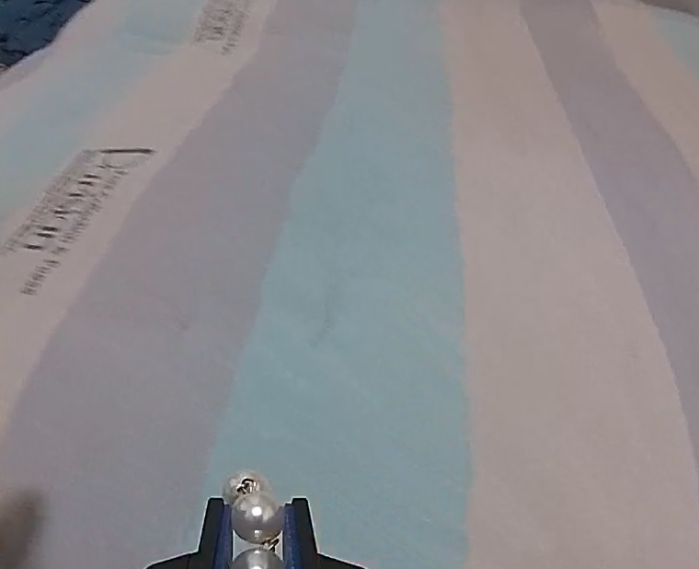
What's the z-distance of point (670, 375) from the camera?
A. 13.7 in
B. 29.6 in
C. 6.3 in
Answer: A.
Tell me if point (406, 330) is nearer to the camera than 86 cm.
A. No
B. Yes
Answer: B.
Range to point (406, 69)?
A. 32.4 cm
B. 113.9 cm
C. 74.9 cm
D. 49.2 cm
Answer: C.
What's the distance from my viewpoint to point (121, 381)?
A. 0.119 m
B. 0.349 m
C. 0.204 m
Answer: B.
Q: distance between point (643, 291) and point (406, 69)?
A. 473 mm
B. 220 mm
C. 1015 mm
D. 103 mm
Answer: A.
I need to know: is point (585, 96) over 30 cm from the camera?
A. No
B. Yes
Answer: B.
